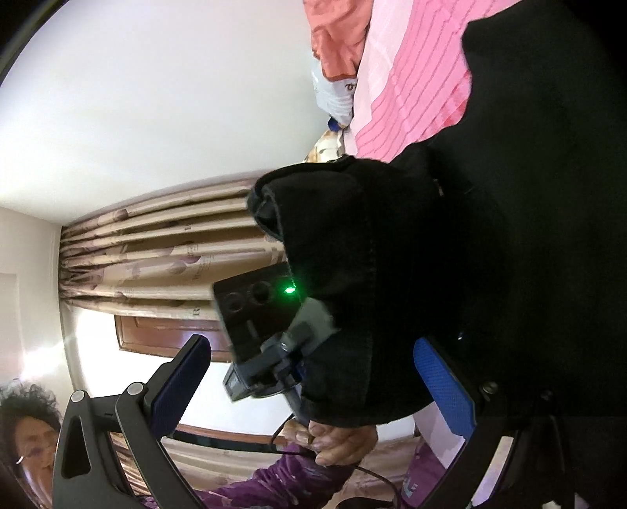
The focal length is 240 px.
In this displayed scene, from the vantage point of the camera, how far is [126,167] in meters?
0.82

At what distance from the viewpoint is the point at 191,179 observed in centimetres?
108.0

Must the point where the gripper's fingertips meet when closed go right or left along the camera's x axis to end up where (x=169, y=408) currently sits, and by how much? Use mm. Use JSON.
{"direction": "left", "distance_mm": 53}

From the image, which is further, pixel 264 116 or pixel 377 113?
pixel 264 116

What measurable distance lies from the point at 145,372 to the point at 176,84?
64.01 inches

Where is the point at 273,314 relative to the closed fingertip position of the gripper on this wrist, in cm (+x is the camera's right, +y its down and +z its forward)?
(-3.6, 0.8, 8.4)

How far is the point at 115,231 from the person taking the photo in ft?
3.69

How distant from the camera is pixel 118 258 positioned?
1.15 m

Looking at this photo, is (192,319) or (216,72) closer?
(216,72)

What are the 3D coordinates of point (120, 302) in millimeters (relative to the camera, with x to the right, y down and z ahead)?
(-1213, 231, 1163)

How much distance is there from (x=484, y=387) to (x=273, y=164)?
1.16m

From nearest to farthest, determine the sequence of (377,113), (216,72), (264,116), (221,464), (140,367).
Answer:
(377,113)
(216,72)
(264,116)
(221,464)
(140,367)

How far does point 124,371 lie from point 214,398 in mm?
749

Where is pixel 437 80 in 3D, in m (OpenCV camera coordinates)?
(0.114, -0.169, 0.149)

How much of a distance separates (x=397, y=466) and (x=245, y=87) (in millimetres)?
1792

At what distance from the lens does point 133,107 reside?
493mm

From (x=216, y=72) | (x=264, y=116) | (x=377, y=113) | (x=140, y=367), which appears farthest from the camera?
(x=140, y=367)

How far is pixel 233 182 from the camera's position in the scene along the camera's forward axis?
3.726 ft

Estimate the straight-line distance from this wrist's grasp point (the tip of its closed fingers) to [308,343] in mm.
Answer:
20

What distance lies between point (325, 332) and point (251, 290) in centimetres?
13.4

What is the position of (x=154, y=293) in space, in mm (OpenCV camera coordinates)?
(-865, 150, 1119)

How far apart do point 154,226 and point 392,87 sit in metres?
1.32

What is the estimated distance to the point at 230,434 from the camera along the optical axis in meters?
1.21

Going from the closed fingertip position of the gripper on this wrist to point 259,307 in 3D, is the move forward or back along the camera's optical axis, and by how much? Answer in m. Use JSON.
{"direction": "forward", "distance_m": 0.083}

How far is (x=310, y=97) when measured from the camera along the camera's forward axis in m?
0.64

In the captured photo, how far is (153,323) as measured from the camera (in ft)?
4.13

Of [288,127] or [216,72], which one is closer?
[216,72]
